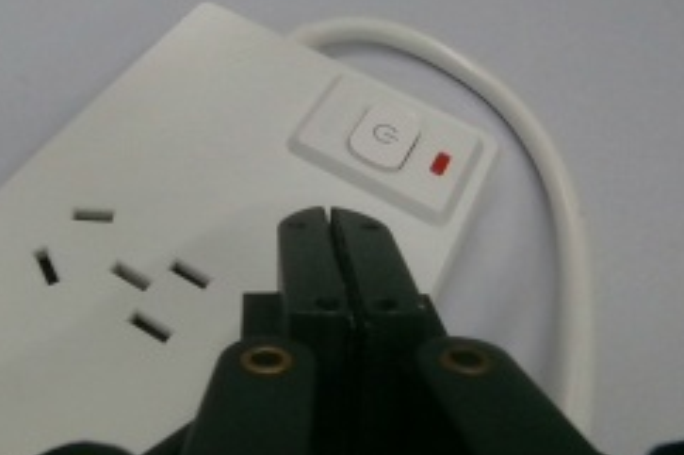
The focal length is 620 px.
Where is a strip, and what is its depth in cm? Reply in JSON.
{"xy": [89, 312], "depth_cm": 11.0}
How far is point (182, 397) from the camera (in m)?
0.104
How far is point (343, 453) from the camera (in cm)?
8.1
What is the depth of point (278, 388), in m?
0.067
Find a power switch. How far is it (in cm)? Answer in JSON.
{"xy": [382, 139], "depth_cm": 13.6}
